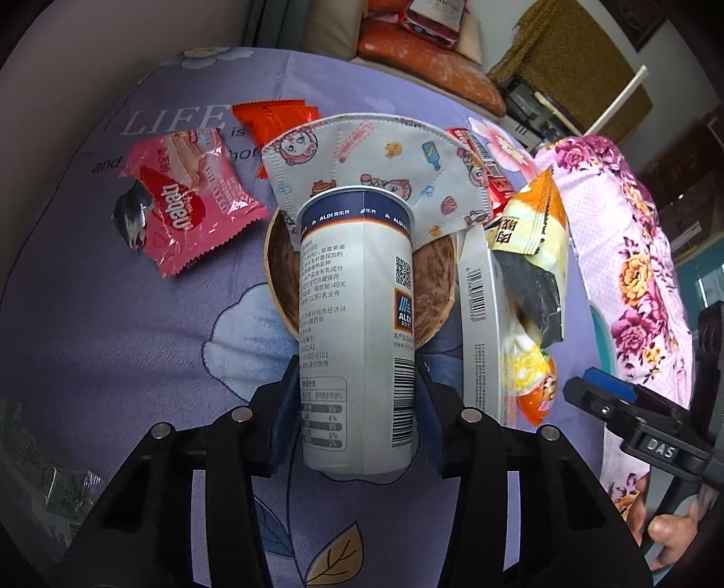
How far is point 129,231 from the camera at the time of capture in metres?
0.120

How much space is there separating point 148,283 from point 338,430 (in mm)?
126

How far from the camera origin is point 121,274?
11.8cm

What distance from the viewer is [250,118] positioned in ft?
0.534

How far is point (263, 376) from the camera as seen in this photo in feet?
0.418

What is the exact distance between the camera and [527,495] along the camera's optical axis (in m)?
0.053

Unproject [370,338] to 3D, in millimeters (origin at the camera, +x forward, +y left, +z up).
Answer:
(95, -6, -15)

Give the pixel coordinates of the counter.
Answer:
[113, 326]

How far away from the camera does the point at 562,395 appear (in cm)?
19.7

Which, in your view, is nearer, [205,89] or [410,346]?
[410,346]

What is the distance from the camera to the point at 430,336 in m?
0.129

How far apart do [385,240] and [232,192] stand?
0.310 feet

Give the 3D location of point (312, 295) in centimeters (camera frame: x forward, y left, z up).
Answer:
(10.3, 1.5, 0.0)

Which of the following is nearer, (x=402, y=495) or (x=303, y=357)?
(x=303, y=357)

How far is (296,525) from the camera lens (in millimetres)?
103

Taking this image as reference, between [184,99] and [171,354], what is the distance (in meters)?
0.236

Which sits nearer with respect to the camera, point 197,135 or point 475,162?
point 475,162

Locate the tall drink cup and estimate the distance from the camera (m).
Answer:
(354, 317), 0.096 m

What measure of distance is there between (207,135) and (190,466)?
0.640 ft
